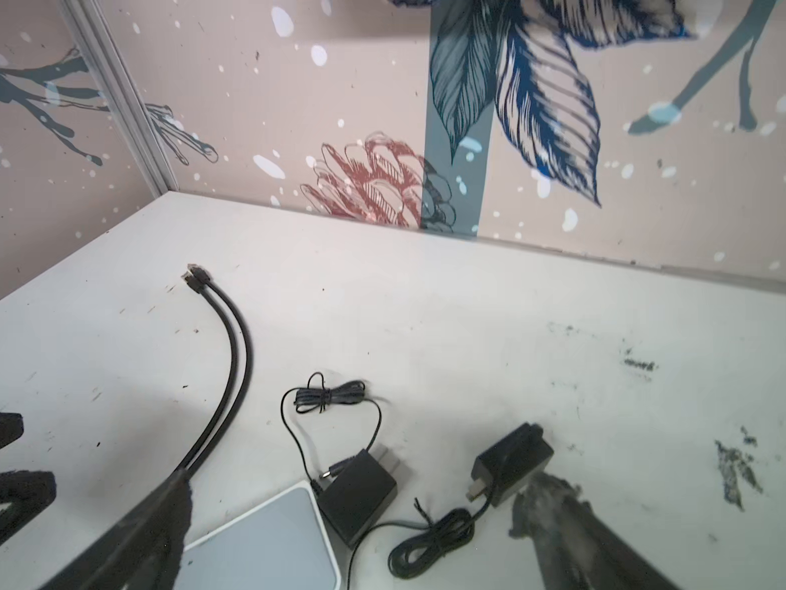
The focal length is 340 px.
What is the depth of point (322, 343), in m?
0.37
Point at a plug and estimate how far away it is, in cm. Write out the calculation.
Pixel: (519, 456)
Endpoints: (467, 495), (543, 440)
Size in pixels = sqrt((543 - 467)^2 + (495 - 440)^2) = 94 px
Actual size: about 6.5 cm
Distance from the camera = focal length * actual size / size in pixels = 340 * 6.5 / 94 = 23.5 cm
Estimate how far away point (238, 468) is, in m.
0.28
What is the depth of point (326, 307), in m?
0.41
